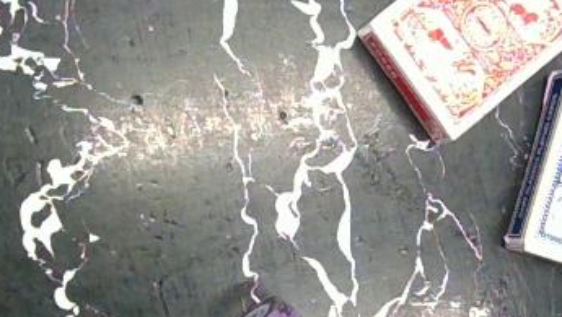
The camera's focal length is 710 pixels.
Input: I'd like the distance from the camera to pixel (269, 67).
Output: Maybe 0.324 metres.
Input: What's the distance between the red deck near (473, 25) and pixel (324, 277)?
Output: Estimated: 0.133 metres.
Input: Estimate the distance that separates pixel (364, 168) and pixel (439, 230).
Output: Close to 0.048 metres.
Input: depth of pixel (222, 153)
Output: Depth: 0.315 metres.
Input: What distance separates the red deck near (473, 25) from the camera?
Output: I'd estimate 0.330 metres.
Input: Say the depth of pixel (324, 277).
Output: 0.319 metres or so.
